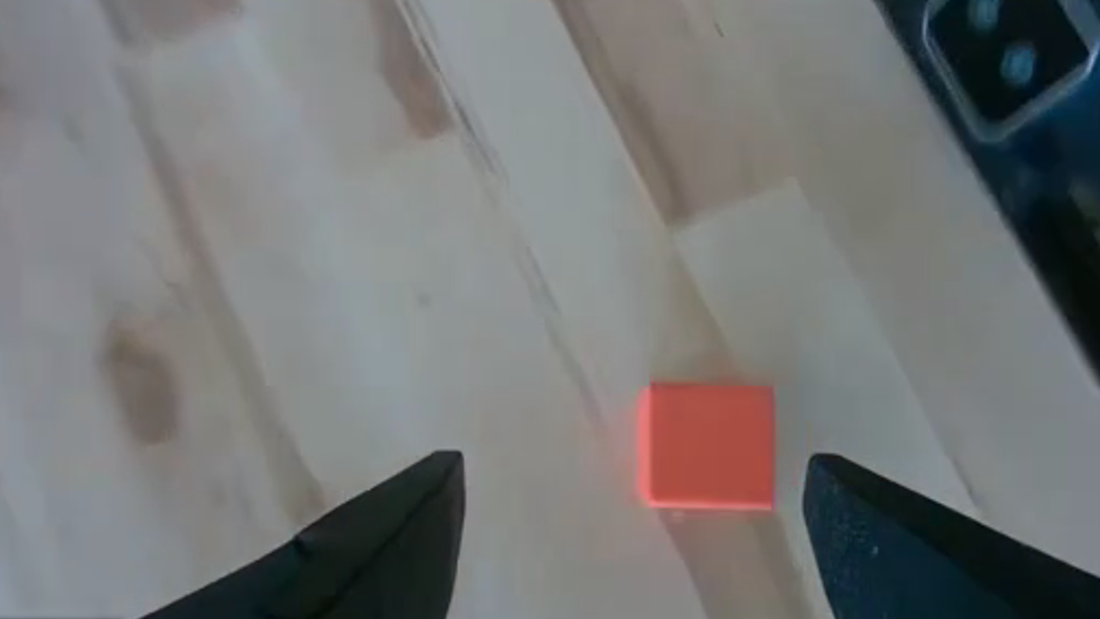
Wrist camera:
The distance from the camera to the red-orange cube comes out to 167 mm.
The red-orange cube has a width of 33 mm.
